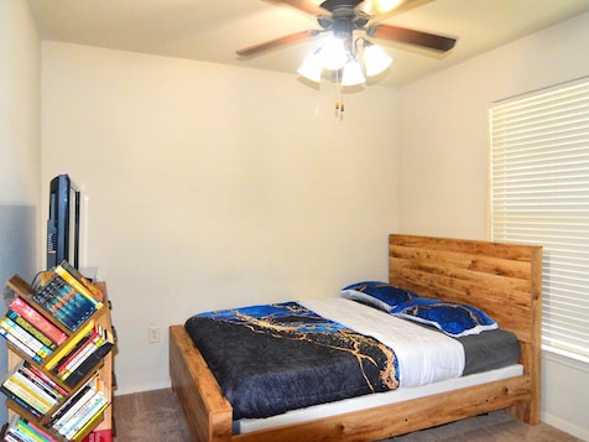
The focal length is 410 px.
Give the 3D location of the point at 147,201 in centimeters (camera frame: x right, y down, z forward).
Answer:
(-115, -16, 322)

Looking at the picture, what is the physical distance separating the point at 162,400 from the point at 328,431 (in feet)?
4.77

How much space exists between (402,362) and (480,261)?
1.18 meters

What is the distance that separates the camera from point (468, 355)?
8.45 feet

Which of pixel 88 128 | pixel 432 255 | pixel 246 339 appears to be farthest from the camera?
pixel 432 255

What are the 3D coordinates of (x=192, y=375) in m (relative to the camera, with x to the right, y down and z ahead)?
(-0.57, 0.87, 2.33)

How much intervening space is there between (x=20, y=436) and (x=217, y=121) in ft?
8.20

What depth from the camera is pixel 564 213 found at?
8.94 feet

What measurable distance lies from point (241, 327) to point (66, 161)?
1760mm

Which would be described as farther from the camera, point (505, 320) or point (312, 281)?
point (312, 281)

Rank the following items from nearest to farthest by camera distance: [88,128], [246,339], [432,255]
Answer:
[246,339] → [88,128] → [432,255]

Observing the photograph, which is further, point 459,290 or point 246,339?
point 459,290

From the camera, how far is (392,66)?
349cm

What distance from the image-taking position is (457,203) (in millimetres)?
3530

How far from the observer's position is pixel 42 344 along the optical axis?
1.54 metres

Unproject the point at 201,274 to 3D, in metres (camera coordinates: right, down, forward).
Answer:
(-0.77, 0.43, 3.39)

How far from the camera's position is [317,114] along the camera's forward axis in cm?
380

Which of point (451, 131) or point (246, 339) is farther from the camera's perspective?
point (451, 131)

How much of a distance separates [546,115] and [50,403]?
10.7 feet

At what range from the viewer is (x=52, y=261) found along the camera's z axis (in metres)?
1.81

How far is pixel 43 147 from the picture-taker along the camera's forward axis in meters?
2.94

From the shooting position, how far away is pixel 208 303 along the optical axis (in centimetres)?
342

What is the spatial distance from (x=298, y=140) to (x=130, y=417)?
253 centimetres
